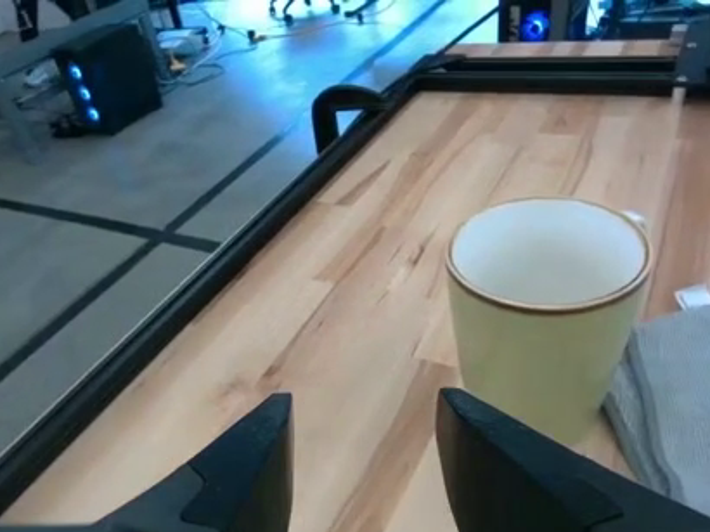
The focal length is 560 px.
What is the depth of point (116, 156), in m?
3.065
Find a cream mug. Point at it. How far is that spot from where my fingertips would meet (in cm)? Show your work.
Where the fingertips would meet: at (362, 415), depth ~ 11.0 cm
Cream mug: at (549, 253), depth ~ 27.8 cm
Ahead = object depth - fingertip depth = 27.8 - 11.0 = 16.8 cm
Right of the fingertips ~ 10.9 cm
Down from the fingertips ~ -5.1 cm
Straight-line distance = sqrt(ahead**2 + right**2 + down**2) = sqrt(16.8**2 + 10.9**2 + (-5.1)**2) = 20.7 cm
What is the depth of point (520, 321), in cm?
25.4
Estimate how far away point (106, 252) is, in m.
2.299
